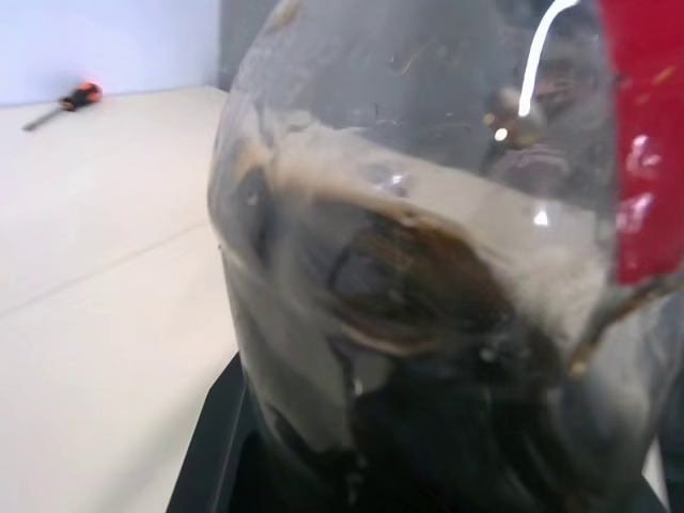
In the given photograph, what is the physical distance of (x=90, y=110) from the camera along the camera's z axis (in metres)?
0.59

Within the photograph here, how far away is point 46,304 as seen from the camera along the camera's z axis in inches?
11.16

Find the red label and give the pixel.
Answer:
(648, 139)

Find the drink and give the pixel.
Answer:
(428, 321)

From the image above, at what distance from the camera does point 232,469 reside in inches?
2.39

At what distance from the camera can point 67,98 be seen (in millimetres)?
573

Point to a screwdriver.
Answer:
(65, 103)

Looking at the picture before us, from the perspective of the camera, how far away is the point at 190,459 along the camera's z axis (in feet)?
0.21

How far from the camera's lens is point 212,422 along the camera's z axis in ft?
0.23

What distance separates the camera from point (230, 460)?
61 mm
